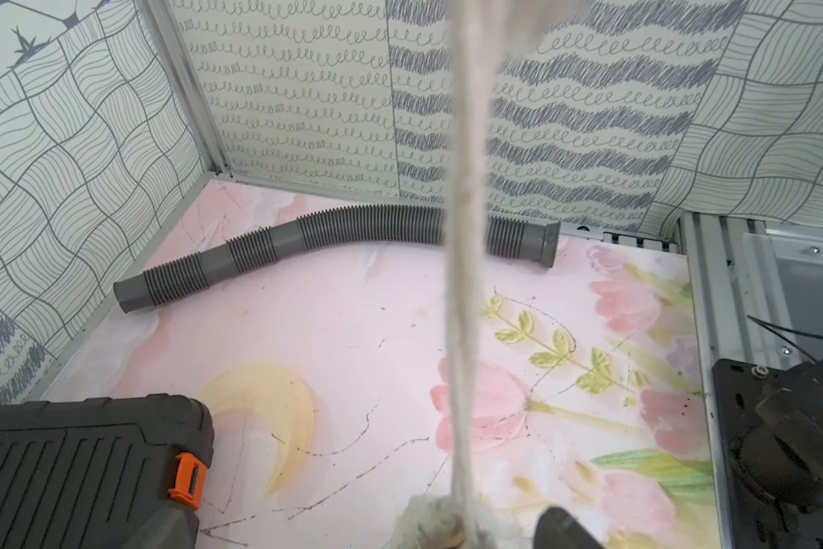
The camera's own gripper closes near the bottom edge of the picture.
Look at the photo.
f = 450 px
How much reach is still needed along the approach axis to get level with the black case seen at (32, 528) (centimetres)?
About 18.1 centimeters
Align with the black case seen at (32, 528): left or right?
Left
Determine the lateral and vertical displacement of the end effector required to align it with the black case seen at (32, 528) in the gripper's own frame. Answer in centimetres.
Left 27.3 centimeters and down 25.0 centimeters
